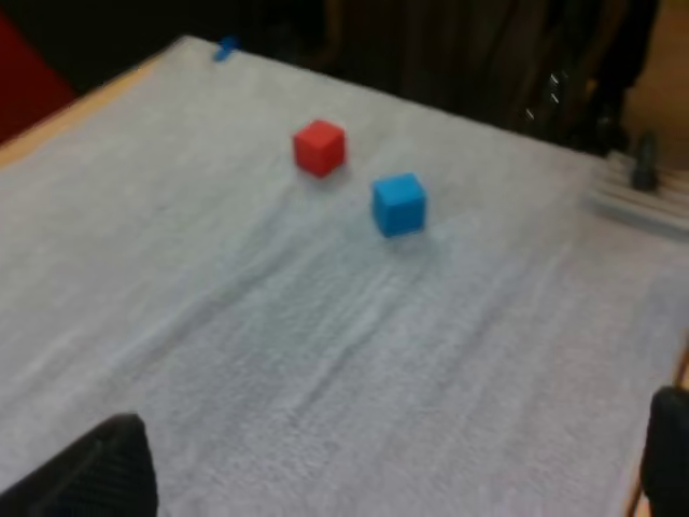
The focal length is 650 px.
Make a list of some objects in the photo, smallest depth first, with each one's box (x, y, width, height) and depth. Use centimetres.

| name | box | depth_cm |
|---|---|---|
| blue cube | [372, 173, 54, 64] | 56.8 |
| red cube | [293, 121, 53, 57] | 62.5 |

